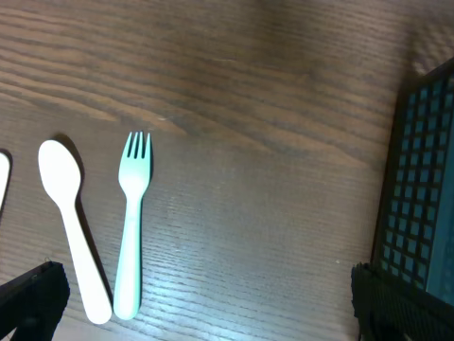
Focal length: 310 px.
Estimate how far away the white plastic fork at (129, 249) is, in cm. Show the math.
True size ≈ 15.9 cm
Opposite edges: (125, 319), (136, 133)
Apparent size = √((136 - 125)² + (319 - 133)²) = 186 px
Distance = focal length · true size / apparent size = 310 · 15.9 / 186 = 26.5 cm
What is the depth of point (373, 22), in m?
0.263
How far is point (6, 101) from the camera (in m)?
0.268
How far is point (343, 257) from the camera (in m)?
0.263
